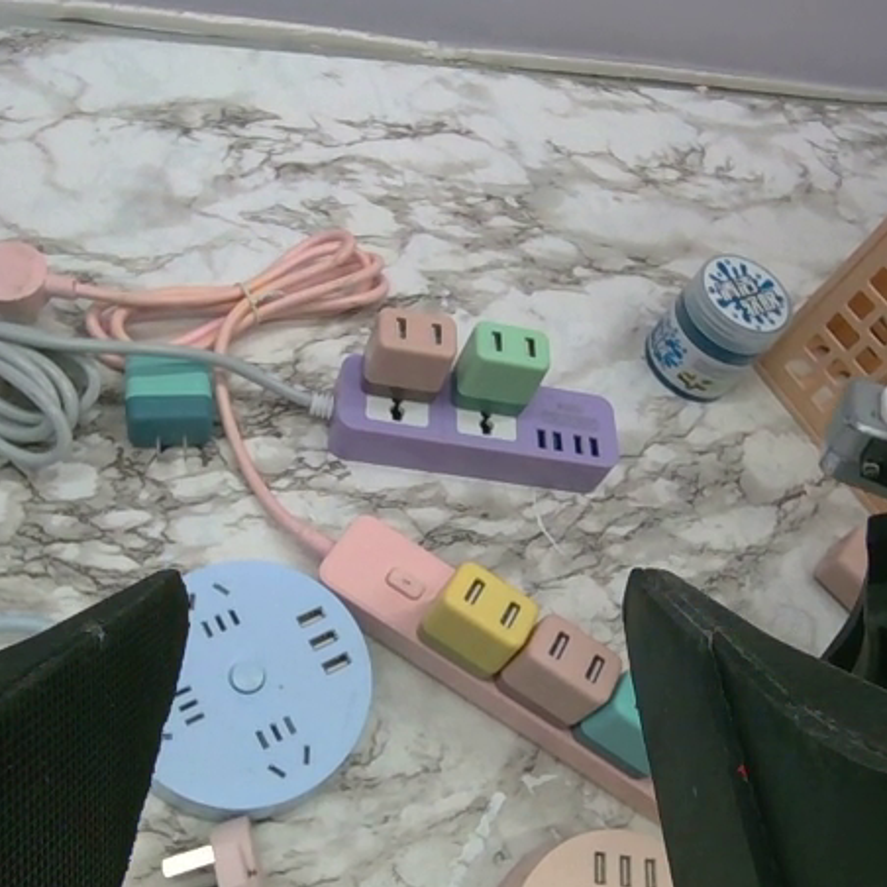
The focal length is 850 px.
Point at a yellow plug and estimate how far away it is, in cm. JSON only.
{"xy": [483, 617], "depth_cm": 35.5}
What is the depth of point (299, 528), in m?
0.425
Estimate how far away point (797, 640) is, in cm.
48.6
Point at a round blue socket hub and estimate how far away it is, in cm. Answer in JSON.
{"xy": [269, 715], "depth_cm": 35.5}
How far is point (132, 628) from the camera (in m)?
0.121
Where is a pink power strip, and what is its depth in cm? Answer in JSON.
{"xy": [385, 573], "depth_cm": 40.6}
